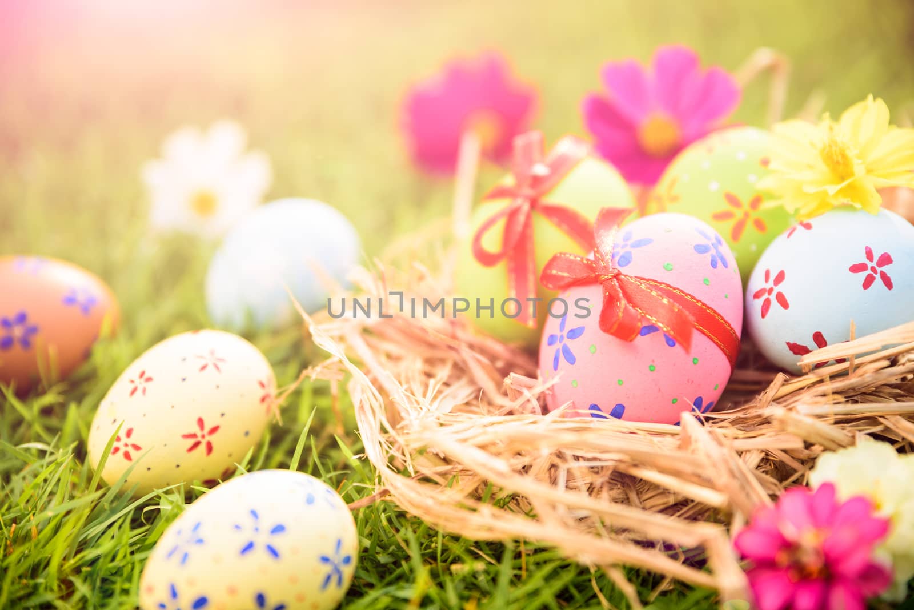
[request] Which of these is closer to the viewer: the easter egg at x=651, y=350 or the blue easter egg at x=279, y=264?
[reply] the easter egg
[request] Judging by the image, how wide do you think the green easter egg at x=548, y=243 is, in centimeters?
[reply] about 4.0 centimeters
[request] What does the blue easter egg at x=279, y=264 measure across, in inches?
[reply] about 1.5 inches
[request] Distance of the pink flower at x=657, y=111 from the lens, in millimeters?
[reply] about 287 millimeters
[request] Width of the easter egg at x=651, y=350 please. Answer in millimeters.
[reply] about 44 millimeters
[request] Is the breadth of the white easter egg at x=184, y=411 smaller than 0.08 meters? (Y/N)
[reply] Y
